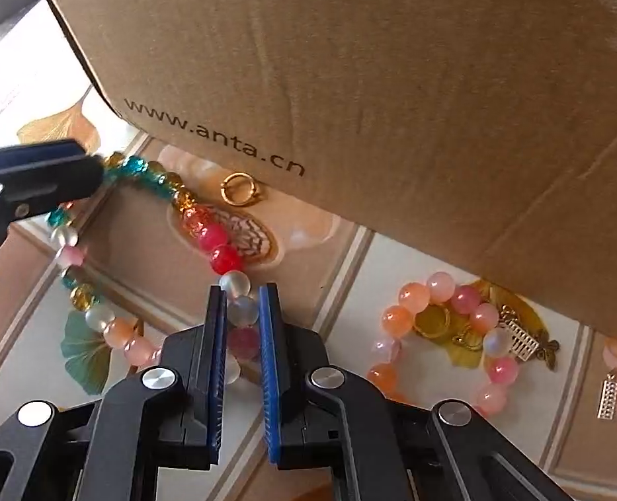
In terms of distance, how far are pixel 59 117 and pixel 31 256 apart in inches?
3.08

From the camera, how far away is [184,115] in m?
0.14

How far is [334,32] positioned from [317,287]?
3.57 inches

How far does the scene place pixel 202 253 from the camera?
0.492 feet

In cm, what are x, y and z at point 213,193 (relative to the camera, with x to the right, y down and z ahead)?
(-3.8, -2.3, 15.9)

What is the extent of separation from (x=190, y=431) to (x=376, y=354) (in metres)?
0.08

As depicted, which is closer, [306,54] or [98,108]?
[306,54]

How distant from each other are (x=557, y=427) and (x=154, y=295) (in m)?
0.17

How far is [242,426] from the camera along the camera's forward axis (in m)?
0.13

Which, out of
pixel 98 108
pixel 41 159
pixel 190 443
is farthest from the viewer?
pixel 98 108

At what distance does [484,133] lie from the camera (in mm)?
85

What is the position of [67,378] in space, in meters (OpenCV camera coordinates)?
(-0.089, 0.052, 0.129)

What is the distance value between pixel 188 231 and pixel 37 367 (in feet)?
0.28

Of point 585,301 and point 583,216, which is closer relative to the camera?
point 583,216

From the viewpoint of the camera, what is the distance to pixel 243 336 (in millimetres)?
138

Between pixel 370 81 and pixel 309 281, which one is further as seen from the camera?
pixel 309 281

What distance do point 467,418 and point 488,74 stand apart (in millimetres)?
67

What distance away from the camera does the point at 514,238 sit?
0.12 m

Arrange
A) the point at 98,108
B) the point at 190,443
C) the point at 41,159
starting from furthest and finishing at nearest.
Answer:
the point at 98,108 → the point at 41,159 → the point at 190,443

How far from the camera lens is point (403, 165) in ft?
0.36

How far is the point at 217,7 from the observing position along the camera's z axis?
8.2 cm

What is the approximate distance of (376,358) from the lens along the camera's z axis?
13.3 centimetres

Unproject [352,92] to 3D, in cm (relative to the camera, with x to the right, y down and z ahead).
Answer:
(1.1, -3.8, 9.2)
